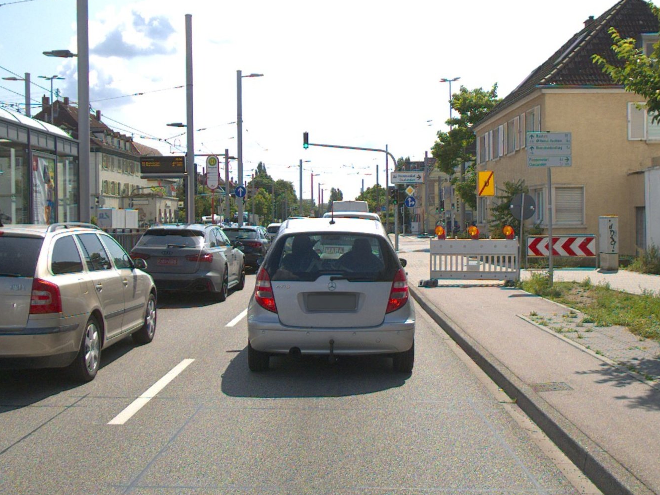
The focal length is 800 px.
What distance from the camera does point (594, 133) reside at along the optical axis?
28.9m

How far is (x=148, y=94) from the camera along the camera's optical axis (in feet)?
99.6

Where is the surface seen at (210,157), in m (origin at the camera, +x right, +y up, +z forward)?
(-5.06, 3.62, 33.86)

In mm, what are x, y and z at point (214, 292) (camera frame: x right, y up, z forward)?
(-2220, -829, 15533)

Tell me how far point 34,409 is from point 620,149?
85.6ft

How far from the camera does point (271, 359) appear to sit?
8223mm

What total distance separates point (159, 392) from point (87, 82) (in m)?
12.5

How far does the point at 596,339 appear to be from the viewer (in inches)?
380

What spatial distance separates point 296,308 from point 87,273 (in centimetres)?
206

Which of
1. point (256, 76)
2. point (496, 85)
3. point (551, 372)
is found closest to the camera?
point (551, 372)

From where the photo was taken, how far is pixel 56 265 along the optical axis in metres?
7.05

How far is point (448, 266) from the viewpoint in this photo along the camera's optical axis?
1937 cm

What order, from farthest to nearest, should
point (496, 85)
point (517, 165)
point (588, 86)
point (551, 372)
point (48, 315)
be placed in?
1. point (496, 85)
2. point (517, 165)
3. point (588, 86)
4. point (551, 372)
5. point (48, 315)

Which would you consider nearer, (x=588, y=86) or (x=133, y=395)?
(x=133, y=395)

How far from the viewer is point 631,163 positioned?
28.9 metres

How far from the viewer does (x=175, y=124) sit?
30.3 meters

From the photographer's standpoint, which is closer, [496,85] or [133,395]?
[133,395]

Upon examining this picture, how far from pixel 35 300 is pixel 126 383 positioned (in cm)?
135

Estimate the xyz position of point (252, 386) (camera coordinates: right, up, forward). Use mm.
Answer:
(-745, -1265, 7731)

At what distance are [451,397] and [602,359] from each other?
199cm

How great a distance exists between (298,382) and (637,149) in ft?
80.1

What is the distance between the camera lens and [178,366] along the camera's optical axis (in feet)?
28.9

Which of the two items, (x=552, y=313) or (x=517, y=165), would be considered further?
(x=517, y=165)
